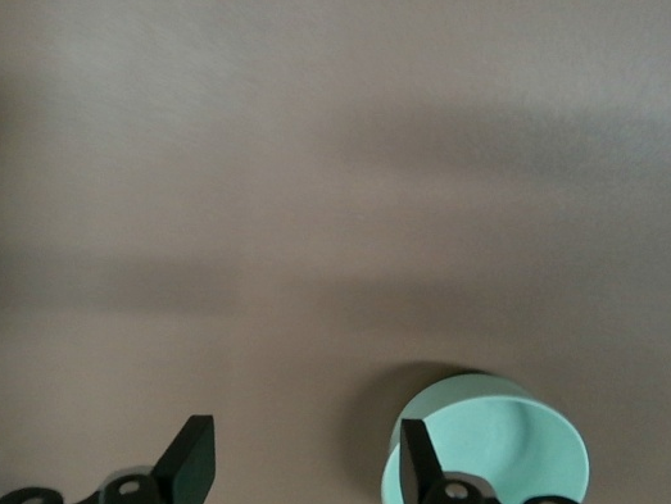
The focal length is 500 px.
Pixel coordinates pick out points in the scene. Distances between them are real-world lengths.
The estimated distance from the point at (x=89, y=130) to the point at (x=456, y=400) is 9.7 inches.
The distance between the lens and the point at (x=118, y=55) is 10.1 inches.
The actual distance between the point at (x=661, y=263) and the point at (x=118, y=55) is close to 12.7 inches.
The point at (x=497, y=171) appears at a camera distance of 10.8 inches.
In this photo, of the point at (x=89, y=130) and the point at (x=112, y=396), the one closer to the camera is the point at (x=89, y=130).
